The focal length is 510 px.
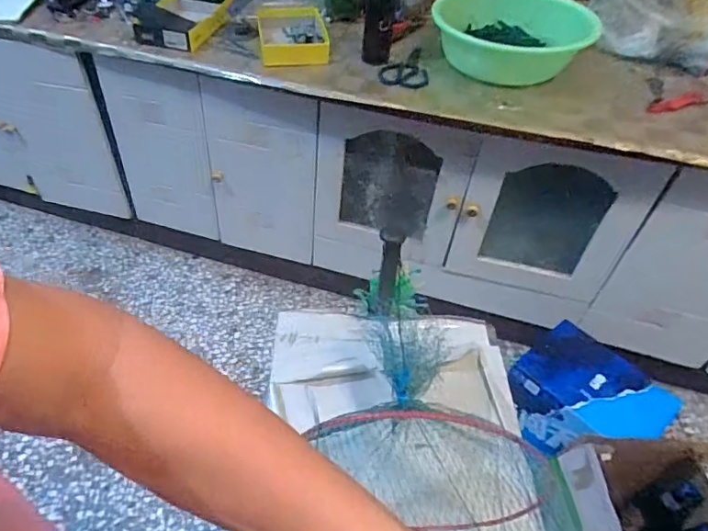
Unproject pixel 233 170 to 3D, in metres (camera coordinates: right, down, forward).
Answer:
(-0.326, -0.257, 1.341)

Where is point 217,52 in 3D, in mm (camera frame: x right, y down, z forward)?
(-313, -487, 1117)

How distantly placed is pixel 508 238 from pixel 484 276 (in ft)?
0.473

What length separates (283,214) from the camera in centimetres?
142.4

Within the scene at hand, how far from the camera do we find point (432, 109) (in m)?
1.045

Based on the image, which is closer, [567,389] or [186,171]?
[567,389]

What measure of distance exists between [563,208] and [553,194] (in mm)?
44

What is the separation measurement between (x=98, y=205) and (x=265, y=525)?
1.501 meters

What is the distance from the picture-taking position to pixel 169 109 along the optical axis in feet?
3.977

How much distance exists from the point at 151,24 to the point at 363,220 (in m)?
0.696

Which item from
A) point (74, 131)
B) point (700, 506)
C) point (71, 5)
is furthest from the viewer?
point (74, 131)

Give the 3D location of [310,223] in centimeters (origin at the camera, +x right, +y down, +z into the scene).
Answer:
(-12.4, -11.9, 142.5)

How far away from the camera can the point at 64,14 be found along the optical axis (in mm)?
1158

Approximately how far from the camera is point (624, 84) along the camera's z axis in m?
1.137

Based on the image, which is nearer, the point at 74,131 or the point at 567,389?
the point at 567,389

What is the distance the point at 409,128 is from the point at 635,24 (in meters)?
0.546

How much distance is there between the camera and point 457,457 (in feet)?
1.880

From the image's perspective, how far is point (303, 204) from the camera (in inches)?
54.32

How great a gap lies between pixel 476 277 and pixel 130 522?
1003mm

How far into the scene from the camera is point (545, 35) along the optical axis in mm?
1230

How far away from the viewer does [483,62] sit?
3.647ft

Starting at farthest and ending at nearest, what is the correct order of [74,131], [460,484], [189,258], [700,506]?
1. [189,258]
2. [74,131]
3. [700,506]
4. [460,484]
